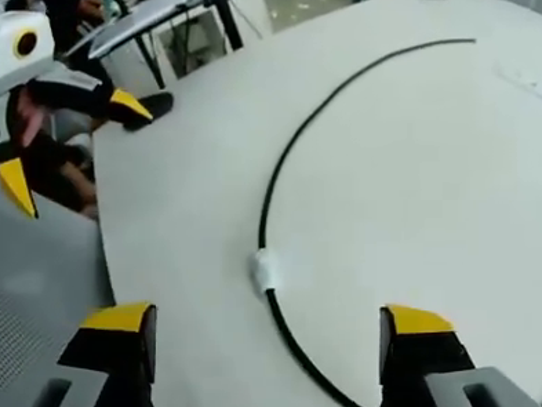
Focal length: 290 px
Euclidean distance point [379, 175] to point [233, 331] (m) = 0.189
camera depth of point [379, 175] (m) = 0.265
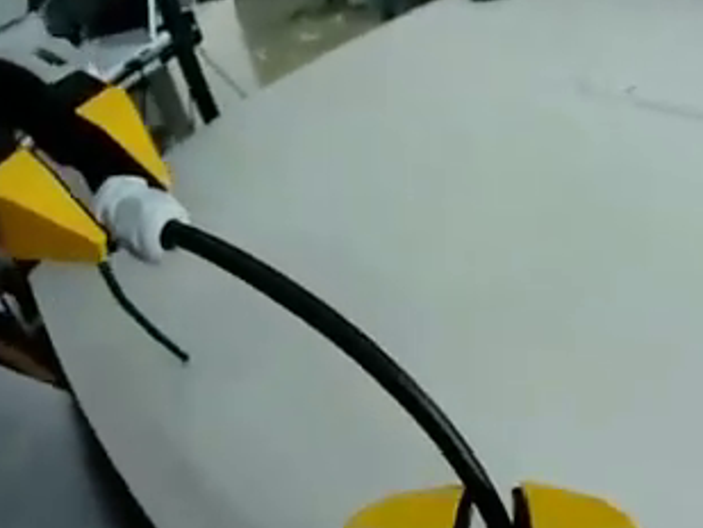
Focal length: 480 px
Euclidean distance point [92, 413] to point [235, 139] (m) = 0.391
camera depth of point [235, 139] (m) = 0.606
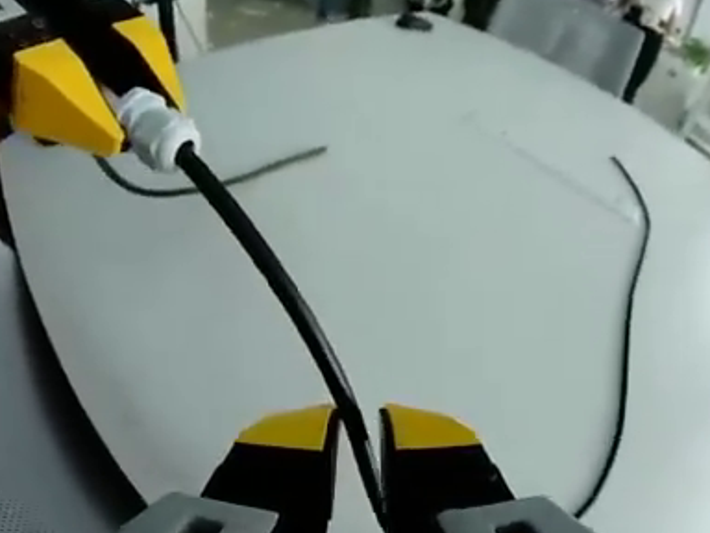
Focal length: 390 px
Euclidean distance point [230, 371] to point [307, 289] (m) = 0.093
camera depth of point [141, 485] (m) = 0.193
